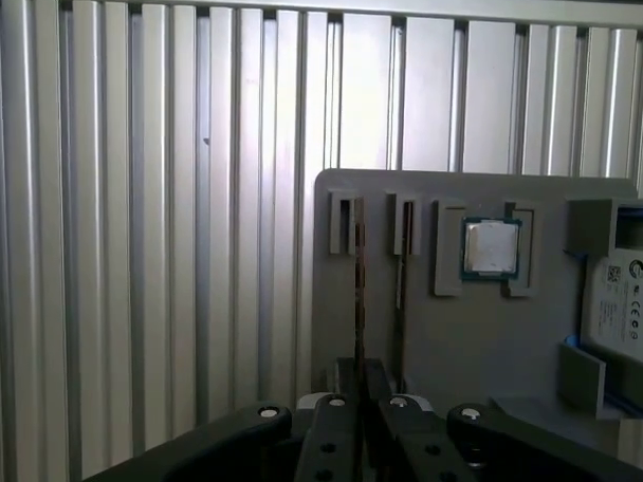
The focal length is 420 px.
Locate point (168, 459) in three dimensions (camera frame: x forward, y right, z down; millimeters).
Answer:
(84, -31, 44)

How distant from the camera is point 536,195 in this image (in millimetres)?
255

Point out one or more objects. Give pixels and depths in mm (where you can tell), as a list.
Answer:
- holder (346, 222): 248 mm
- ram (359, 302)
- drive (629, 291): 220 mm
- fixture (487, 345): 261 mm
- chip (489, 249): 245 mm

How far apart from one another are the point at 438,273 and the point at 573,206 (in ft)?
0.31

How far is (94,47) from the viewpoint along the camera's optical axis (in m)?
0.25

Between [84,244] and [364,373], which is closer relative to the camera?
[364,373]

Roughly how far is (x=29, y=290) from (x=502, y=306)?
29.2 centimetres

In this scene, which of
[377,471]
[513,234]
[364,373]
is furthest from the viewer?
[513,234]

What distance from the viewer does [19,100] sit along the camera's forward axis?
0.25m

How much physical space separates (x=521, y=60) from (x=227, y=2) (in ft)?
0.60

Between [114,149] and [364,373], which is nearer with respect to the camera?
[364,373]

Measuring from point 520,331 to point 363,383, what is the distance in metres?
0.17

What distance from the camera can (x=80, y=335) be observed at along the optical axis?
0.846 feet

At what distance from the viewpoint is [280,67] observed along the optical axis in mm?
252

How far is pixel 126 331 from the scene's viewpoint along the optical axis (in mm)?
258

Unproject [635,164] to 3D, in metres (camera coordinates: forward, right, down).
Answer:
(0.263, 0.202, -0.049)

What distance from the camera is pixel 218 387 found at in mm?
263

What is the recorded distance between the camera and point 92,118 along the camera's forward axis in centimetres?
25.1
